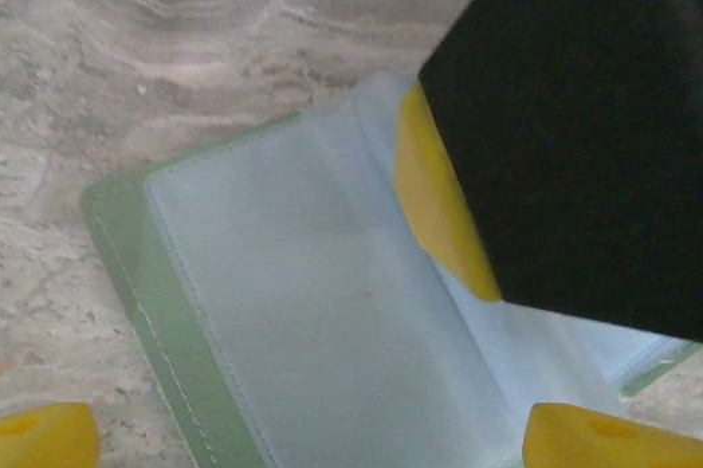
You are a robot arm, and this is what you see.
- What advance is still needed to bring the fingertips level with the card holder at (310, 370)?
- Approximately 1.2 inches.
